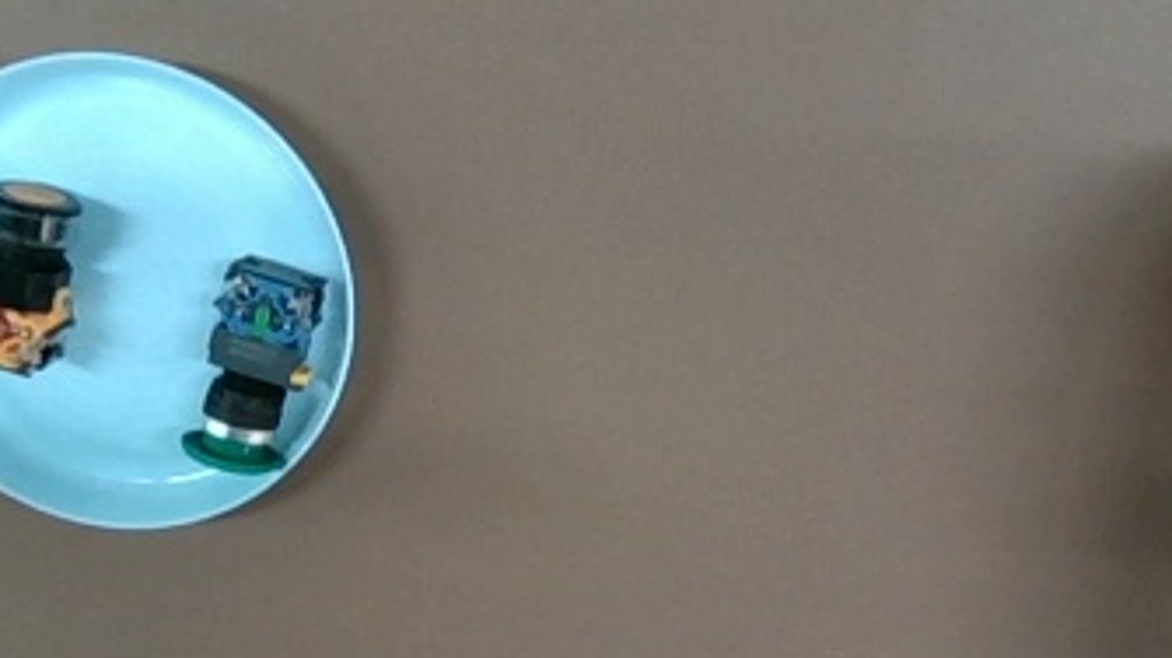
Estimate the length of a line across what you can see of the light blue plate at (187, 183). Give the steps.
Real size ≈ 18.5 cm
Edges: (111, 54), (111, 526)
Apparent size = 526 - 54 = 472 px
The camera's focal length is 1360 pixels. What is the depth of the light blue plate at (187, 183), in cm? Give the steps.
Distance = focal length · real size / apparent size = 1360 · 18.5 / 472 = 53.3 cm
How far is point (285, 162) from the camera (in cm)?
51.2
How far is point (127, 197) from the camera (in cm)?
52.3
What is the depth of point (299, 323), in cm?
51.0
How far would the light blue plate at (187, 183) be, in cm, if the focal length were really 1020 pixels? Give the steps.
Distance = focal length · real size / apparent size = 1020 · 18.5 / 472 = 40.0 cm
